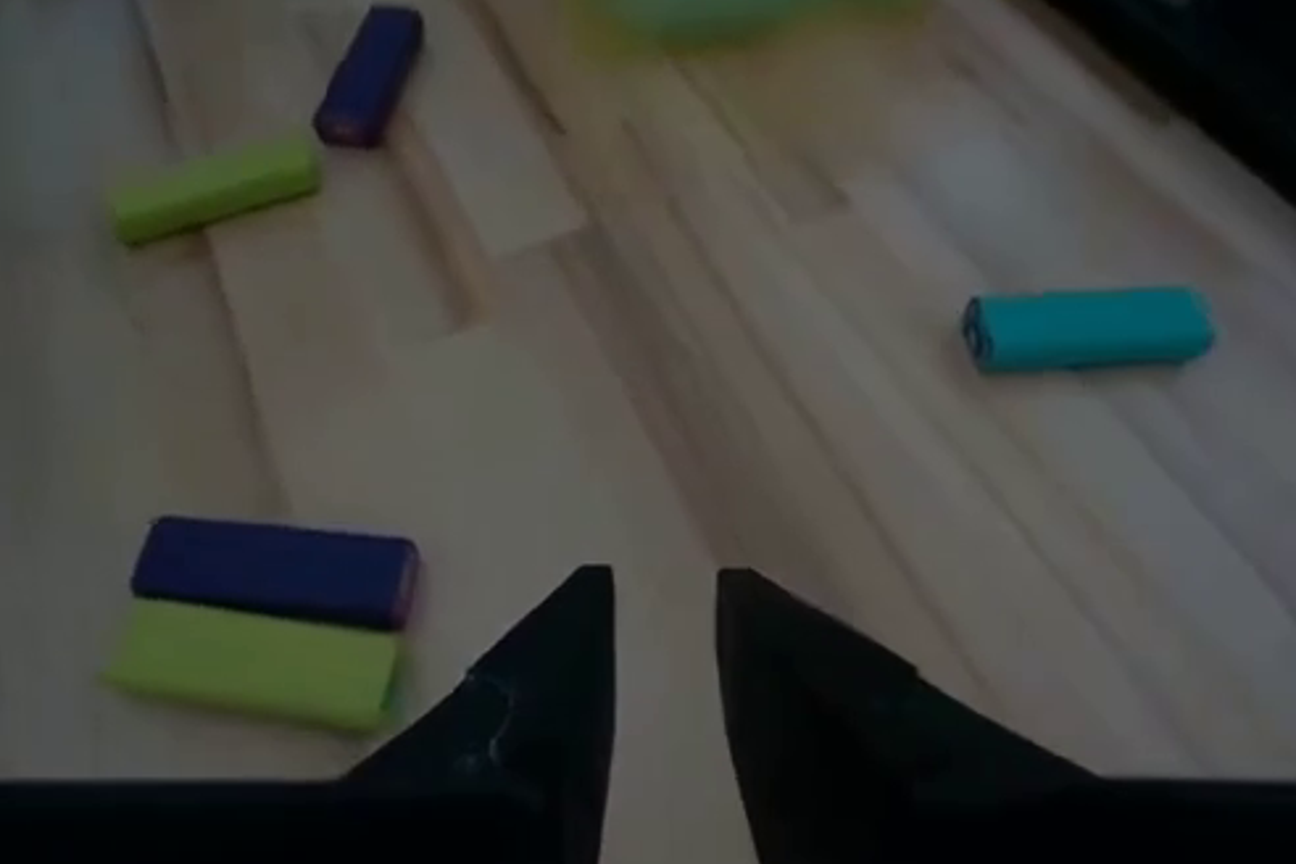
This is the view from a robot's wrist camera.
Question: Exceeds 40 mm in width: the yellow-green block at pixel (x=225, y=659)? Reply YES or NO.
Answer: NO

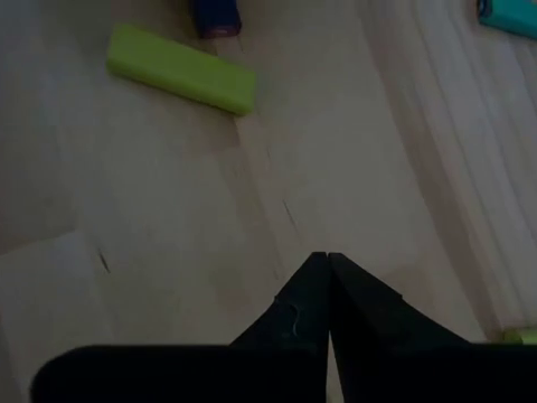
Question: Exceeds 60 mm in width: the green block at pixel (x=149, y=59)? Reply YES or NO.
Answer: NO

